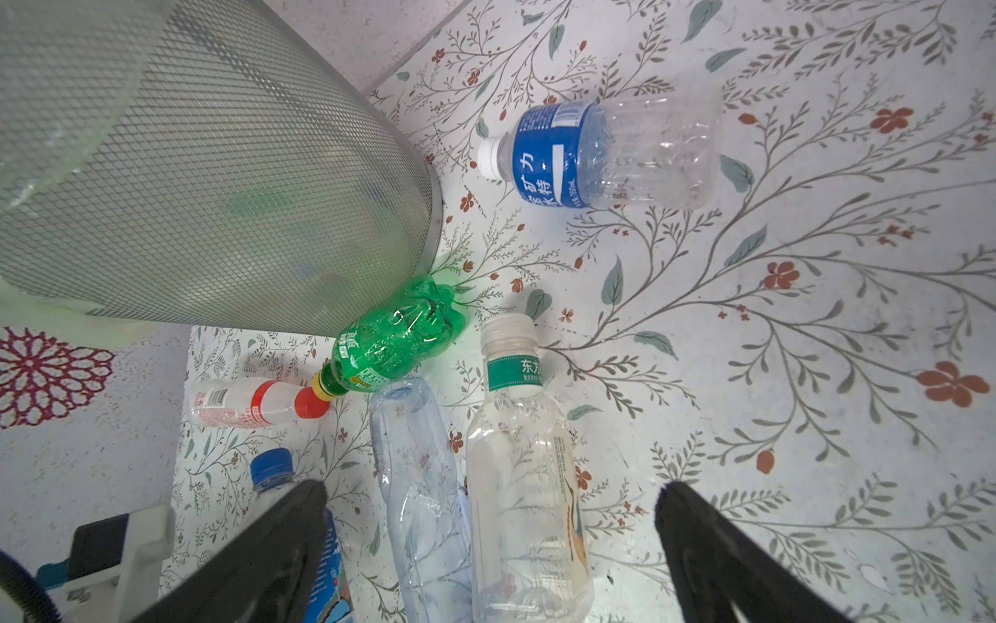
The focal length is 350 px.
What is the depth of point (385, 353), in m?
0.282
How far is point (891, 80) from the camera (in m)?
0.187
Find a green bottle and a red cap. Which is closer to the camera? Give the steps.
Green bottle: at (413, 327), depth ≈ 27.6 cm
Red cap: at (309, 405), depth ≈ 36.4 cm
Comparison: 27.6 < 36.4
Closer: green bottle
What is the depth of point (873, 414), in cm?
16.6
